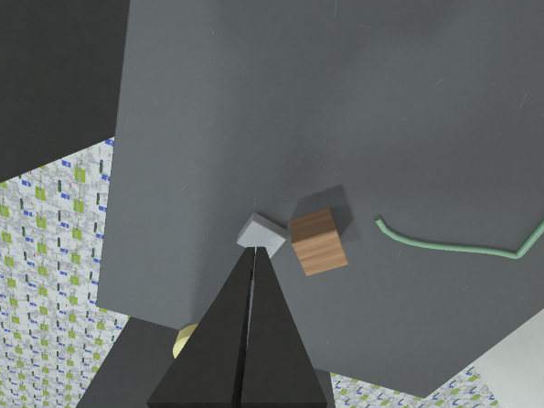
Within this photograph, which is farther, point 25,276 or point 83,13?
point 25,276

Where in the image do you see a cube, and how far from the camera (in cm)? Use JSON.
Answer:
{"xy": [317, 242], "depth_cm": 23.2}

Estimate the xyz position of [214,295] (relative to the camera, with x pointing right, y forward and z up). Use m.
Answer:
(-0.075, 0.326, -0.117)

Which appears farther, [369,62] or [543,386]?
[543,386]

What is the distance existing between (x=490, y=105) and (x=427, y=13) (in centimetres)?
9.4

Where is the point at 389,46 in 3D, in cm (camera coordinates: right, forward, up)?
(9.0, 19.4, 12.2)

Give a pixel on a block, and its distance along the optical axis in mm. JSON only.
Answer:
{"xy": [261, 234], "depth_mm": 259}

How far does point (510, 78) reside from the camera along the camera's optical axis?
0.666 feet

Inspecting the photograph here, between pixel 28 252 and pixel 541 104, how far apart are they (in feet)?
6.187

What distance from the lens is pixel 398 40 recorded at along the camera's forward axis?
0.192 metres

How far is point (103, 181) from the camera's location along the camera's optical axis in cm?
110.2

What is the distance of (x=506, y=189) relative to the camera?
0.816 feet

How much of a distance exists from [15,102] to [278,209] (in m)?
0.526

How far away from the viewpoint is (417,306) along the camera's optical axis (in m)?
0.326

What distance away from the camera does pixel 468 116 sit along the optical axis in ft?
0.714

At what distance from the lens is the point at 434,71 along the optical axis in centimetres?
20.2

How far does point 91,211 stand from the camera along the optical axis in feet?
3.863

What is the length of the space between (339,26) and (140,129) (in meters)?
0.188

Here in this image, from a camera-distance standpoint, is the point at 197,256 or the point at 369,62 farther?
the point at 197,256
